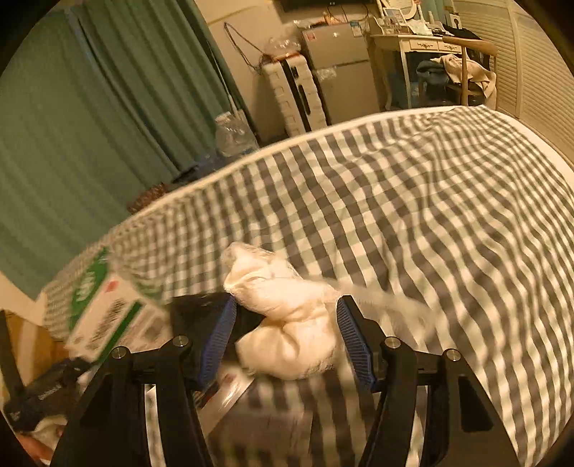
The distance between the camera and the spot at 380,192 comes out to 6.5 inches.
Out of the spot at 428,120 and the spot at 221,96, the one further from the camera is the spot at 221,96.
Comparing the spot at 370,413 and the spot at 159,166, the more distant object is the spot at 159,166.
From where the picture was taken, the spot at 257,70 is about 49.3 inches away.
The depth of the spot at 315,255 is 6.4 inches.
